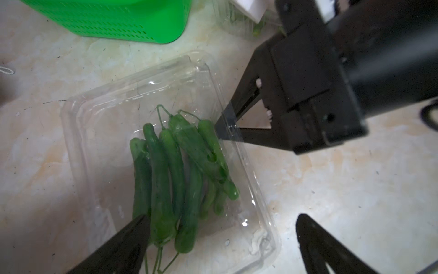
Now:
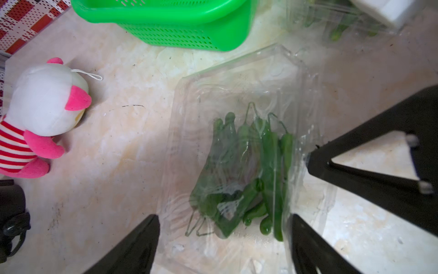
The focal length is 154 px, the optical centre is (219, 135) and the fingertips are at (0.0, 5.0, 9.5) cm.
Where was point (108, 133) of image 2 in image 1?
[23, 135]
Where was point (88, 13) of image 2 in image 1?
out of view
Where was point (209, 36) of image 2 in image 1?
[141, 24]
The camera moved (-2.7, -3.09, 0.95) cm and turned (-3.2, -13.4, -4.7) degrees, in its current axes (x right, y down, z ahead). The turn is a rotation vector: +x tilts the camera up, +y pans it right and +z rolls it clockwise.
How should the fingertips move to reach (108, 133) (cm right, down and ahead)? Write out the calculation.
Match in image 1: (23, 135)
Lens distortion: small
Corrected for the turn = (23, 135) rotated by (3.2, 13.4, 4.7) degrees = (97, 116)
Shift in y = 116 - 133 = -17 px
Pixels from centre = 116 - 135 = -19 px
Depth = (focal length * move down - pixels from centre * move ahead) / shift = (154 * (-3.09) - (-19) * 0.95) / (-17) = (-475.86 - (-18.05)) / (-17) = -457.81 / (-17) = 26.9 cm
Right of the camera ~ -19.6 cm
Down from the camera ~ -0.4 cm
From the fingertips = (right, down, depth) - fingertips = (-19.6, -0.4, 26.9) - (0.0, 5.0, 9.5) = (-19.6, -5.4, 17.4) cm
Between the fingers? no
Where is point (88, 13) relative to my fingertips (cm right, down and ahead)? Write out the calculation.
Match in image 1: out of view, so can't triangulate
Depth by eye ~ 18.2 cm
Right of the camera ~ -15.7 cm
Down from the camera ~ -13.6 cm
From the fingertips = (right, down, depth) - fingertips = (-15.7, -13.6, 18.2) - (0.0, 5.0, 9.5) = (-15.7, -18.6, 8.7) cm
Between the fingers? no
